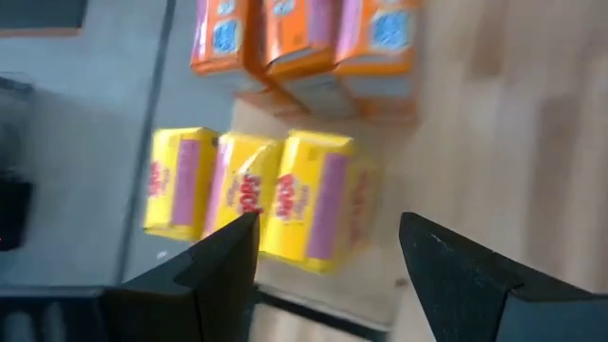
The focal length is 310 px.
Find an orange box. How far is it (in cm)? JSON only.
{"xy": [302, 20], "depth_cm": 16.9}
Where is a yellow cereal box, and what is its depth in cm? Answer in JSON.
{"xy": [248, 153], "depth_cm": 17.5}
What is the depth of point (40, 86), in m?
2.181
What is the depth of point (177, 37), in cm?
174.3
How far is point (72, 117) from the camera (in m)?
2.023
